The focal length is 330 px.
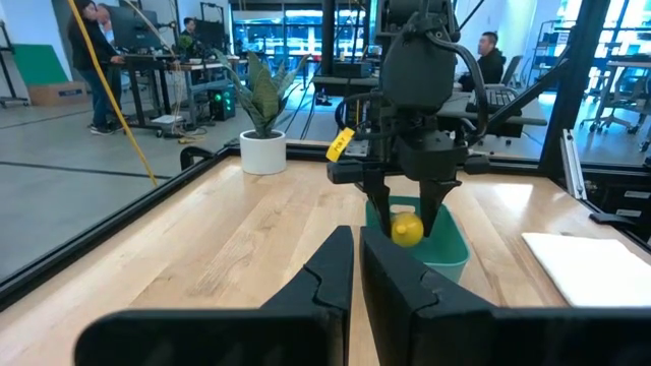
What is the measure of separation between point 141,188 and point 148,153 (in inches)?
38.98

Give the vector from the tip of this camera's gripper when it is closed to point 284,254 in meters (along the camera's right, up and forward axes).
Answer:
(-0.065, -0.067, 0.305)

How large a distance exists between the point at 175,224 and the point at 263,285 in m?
0.201

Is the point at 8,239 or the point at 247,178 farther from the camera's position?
the point at 8,239

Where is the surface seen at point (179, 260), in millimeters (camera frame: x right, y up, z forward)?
(-180, -91, 397)

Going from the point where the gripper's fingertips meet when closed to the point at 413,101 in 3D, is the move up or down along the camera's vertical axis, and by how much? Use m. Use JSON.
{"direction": "up", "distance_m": 0.095}

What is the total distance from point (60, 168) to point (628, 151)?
5510 millimetres

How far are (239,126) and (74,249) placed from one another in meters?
4.103

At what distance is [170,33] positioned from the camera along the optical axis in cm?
384.7

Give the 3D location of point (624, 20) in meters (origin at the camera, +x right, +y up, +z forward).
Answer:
(3.337, 1.865, 3.686)

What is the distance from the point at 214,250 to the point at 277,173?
0.285 m

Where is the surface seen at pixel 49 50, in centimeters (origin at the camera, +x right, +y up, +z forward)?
(-413.9, 201.6, 483.7)

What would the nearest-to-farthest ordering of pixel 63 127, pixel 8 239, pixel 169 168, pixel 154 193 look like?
pixel 154 193 → pixel 8 239 → pixel 169 168 → pixel 63 127

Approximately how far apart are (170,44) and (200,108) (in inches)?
36.16

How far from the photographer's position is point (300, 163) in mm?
743

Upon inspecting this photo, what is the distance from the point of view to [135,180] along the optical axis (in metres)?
2.754

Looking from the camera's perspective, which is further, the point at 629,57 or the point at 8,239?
the point at 629,57

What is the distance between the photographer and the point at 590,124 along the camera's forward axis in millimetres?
4255

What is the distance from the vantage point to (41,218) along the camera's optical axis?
2136mm

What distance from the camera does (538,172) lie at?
2.303ft

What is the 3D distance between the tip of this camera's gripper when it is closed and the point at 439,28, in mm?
236

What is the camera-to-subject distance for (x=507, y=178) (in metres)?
0.683

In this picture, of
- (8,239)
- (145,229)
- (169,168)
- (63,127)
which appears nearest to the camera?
(145,229)

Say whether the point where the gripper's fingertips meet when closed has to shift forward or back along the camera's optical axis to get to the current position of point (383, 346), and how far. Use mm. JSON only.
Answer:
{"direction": "back", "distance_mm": 31}

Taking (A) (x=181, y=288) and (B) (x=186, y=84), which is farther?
(B) (x=186, y=84)

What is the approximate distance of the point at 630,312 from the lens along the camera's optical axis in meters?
0.035

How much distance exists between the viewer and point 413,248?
422 mm
